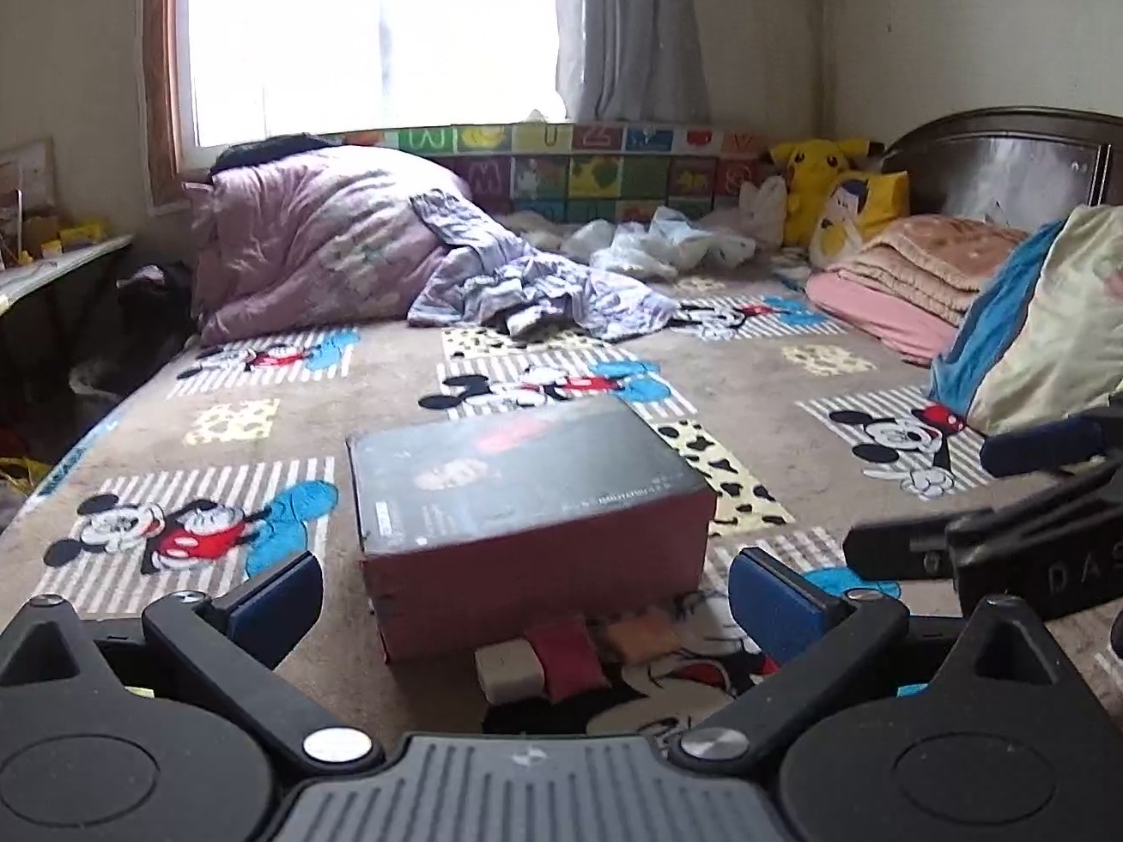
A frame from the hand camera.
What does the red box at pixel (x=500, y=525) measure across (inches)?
It's about 10.7 in across.
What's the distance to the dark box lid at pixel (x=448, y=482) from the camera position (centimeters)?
52.3 cm or so.
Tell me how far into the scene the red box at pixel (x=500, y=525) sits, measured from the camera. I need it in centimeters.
The depth is 46.4 cm.
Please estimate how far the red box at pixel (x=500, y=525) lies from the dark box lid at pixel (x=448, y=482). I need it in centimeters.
About 7.8 cm, straight-line.
